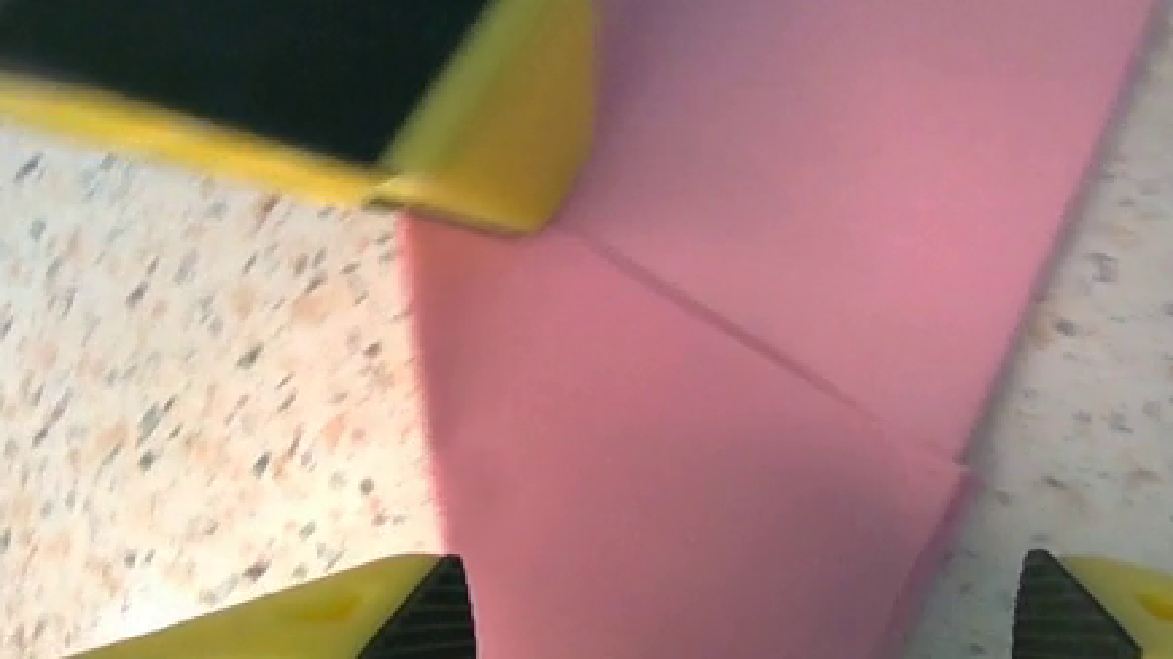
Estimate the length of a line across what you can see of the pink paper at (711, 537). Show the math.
Real size ≈ 7.0 cm
Edges: (447, 537), (945, 537)
Size in pixels = 945 - 447 = 498 px
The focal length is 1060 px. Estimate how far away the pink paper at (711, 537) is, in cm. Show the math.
Distance = focal length × real size / size in pixels = 1060 × 7.0 / 498 = 14.9 cm
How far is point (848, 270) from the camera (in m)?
0.16
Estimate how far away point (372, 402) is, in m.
0.16
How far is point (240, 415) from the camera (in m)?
0.16
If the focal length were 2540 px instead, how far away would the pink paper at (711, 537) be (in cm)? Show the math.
Distance = focal length × real size / size in pixels = 2540 × 7.0 / 498 = 35.7 cm
